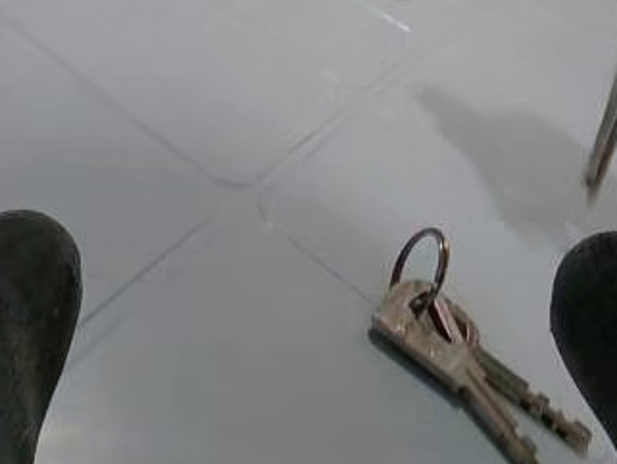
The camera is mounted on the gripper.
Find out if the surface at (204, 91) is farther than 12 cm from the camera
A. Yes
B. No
A
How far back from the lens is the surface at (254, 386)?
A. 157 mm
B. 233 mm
A
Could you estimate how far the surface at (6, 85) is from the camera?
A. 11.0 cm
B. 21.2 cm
B
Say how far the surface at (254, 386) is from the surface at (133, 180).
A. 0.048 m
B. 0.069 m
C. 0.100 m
B
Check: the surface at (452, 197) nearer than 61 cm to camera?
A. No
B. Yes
B
